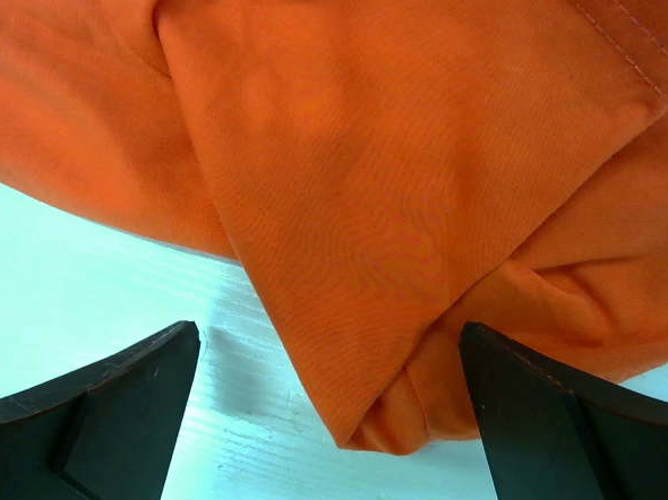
Q: find the forward offset of the orange cloth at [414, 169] from the fingertips along the gripper's axis
(1) 3.3cm (2) 4.9cm
A: (1) 3.3cm
Q: Within 2cm, is the end effector aimed at the orange cloth?
(1) Yes (2) No
A: (2) No
